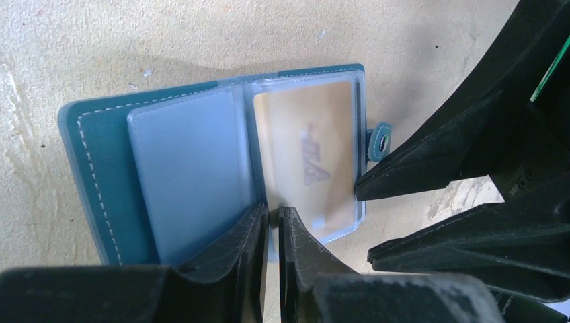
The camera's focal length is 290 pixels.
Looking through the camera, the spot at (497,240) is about 11.1 centimetres away.
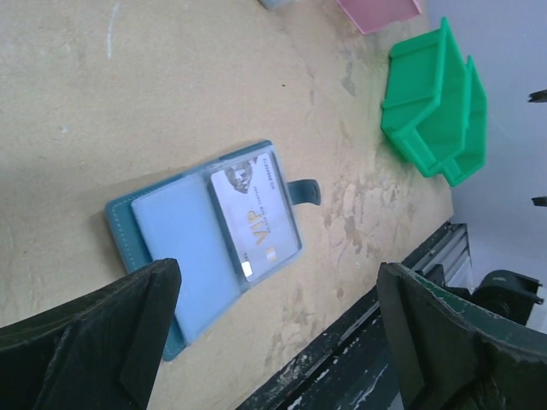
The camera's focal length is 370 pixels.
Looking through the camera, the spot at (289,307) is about 33.1 centimetres away.
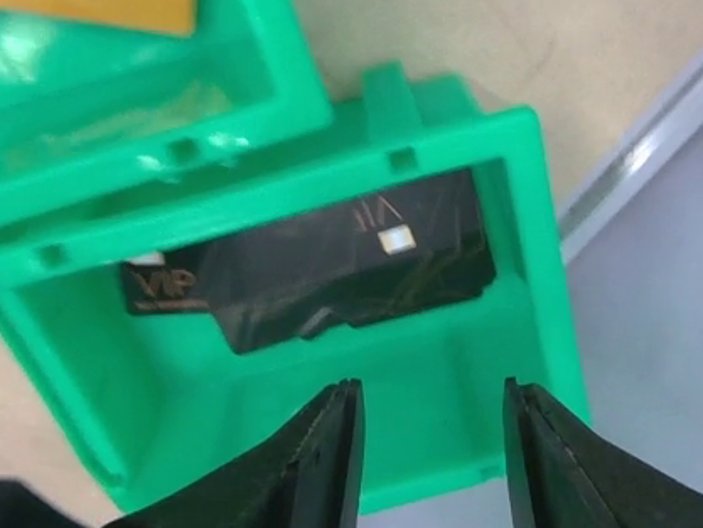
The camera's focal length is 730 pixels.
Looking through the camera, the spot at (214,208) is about 18.5 centimetres away.
